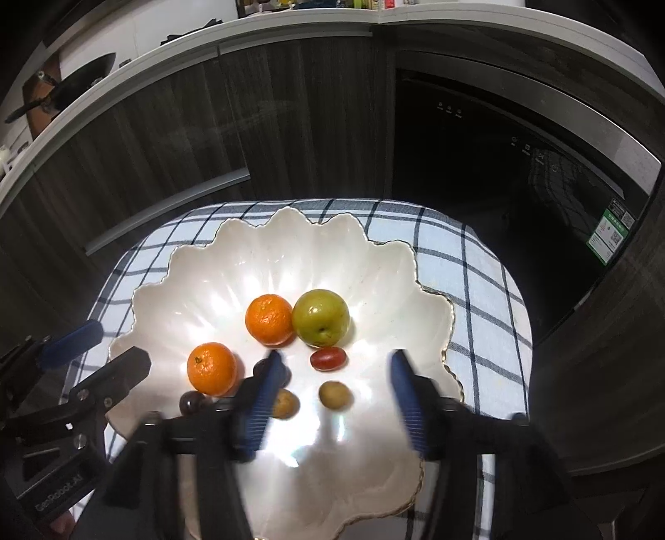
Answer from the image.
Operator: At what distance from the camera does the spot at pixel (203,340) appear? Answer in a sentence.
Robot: From where the picture was taken, the spot at pixel (203,340) is about 22.9 cm away.
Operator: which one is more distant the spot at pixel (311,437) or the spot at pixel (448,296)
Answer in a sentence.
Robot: Of the spot at pixel (311,437) and the spot at pixel (448,296), the one with the larger depth is the spot at pixel (448,296).
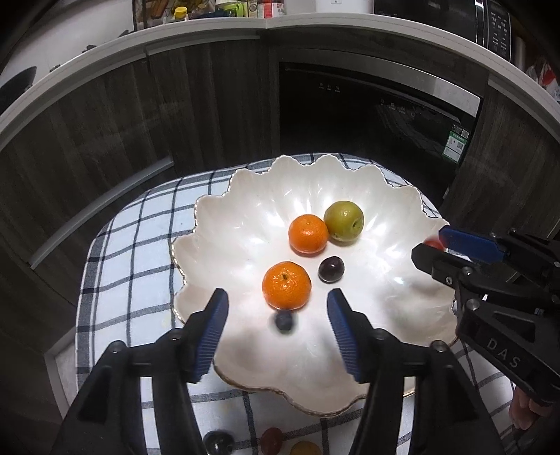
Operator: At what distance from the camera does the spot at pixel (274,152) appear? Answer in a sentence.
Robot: From where the picture was taken, the spot at pixel (274,152) is about 82.0 cm away.
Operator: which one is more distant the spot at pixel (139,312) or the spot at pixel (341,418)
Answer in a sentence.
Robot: Of the spot at pixel (139,312) and the spot at pixel (341,418), the one with the larger depth is the spot at pixel (139,312).
